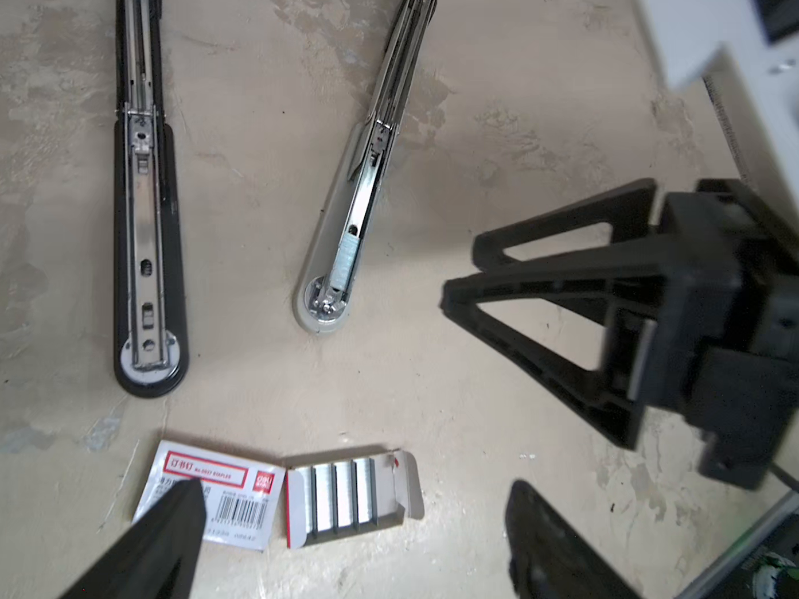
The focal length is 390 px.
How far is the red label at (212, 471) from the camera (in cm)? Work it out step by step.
Real span ≈ 4.2 cm
Endpoints: (165, 461), (245, 479)
Span in the image = √((245 - 165)² + (479 - 461)²) = 82 px
Distance = focal length · real span / span in the image = 390 · 4.2 / 82 = 20.0 cm
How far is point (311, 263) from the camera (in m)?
0.261
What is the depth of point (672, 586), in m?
0.318
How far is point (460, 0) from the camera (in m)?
0.377
